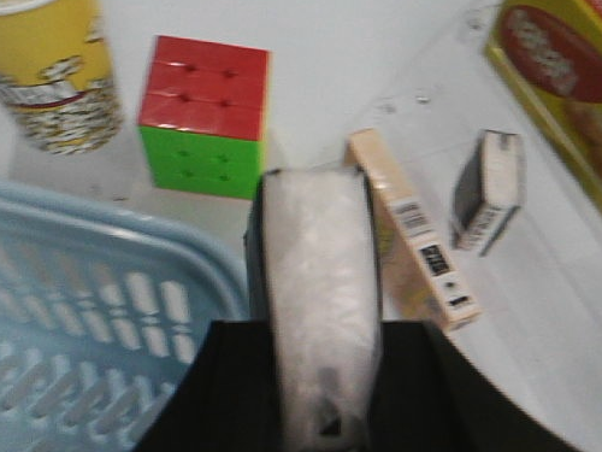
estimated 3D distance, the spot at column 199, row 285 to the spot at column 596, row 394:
339 mm
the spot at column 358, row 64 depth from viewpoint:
580 mm
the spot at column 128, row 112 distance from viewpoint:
524 mm
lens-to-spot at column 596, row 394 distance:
457 mm
